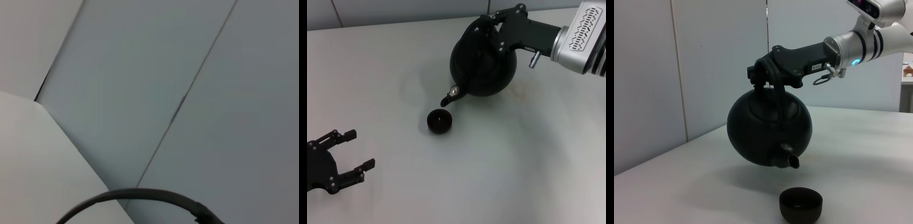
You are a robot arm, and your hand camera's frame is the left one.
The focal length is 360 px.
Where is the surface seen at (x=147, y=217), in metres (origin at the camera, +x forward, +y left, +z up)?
(0.550, 0.003, -0.162)

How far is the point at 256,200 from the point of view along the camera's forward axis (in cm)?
43.0

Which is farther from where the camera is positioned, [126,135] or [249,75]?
[126,135]

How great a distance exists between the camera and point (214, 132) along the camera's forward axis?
496mm

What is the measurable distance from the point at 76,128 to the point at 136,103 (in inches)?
6.83

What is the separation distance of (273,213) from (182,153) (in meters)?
0.16

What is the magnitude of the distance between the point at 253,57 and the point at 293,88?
74 mm

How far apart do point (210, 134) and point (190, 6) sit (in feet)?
0.72

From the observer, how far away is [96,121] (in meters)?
0.69

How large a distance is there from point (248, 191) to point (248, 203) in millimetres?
13

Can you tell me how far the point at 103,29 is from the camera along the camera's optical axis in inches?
28.96

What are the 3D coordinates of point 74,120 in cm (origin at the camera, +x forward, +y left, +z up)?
(74.1, 15.6, -1.7)

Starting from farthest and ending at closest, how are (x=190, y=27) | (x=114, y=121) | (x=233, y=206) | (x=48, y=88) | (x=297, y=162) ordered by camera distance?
(x=48, y=88) → (x=114, y=121) → (x=190, y=27) → (x=233, y=206) → (x=297, y=162)

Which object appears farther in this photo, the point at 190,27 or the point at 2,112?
the point at 2,112

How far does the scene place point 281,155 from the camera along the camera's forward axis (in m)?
0.42

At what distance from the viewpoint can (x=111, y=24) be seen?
71.9 centimetres

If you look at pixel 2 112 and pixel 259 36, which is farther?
pixel 2 112

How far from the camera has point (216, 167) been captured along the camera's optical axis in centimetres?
48.1

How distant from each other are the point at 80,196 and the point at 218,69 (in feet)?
0.91

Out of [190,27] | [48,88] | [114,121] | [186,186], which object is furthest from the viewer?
[48,88]

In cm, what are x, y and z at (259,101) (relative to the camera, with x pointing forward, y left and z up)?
(45.6, -14.1, 1.4)

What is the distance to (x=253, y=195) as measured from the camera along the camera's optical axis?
435 millimetres

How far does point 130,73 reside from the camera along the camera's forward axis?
65.0cm
